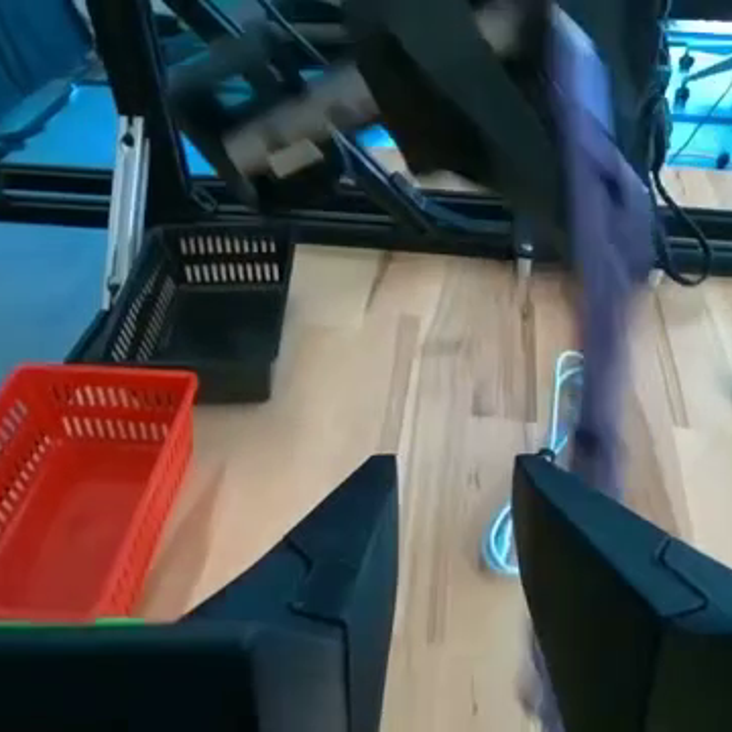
Query: can u tell if the red basket located at (25, 537) is left or right of gripper
Result: Left.
Query: Question for the scene: gripper goes 10 cm ahead in its facing direction — is the red basket located at (25, 537) still beyond it? (yes/no)
Result: Yes.
